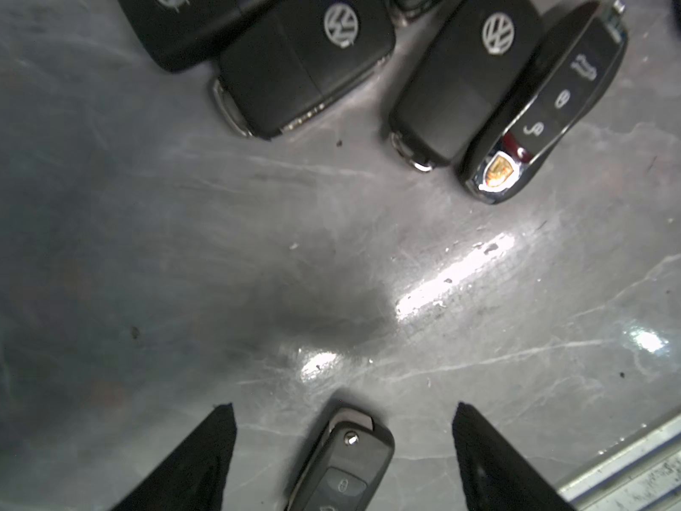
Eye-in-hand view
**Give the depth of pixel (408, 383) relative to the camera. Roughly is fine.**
It's roughly 141 mm from the lens.

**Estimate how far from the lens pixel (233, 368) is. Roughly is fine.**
I'd estimate 136 mm.

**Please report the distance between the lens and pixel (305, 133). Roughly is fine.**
I'd estimate 122 mm.

